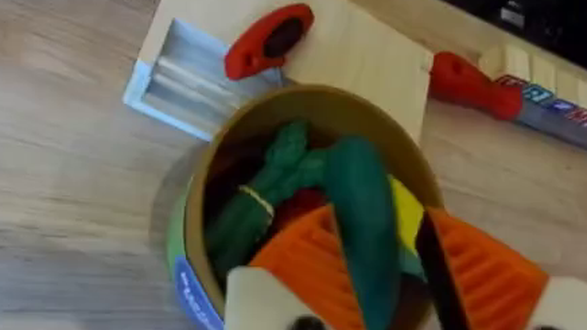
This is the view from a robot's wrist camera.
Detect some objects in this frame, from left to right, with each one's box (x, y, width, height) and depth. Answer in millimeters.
- red oval object: [225, 3, 89, 78], 304 mm
- wooden block: [478, 44, 52, 41], 467 mm
- wooden block: [530, 55, 26, 38], 481 mm
- wooden block: [548, 69, 30, 45], 493 mm

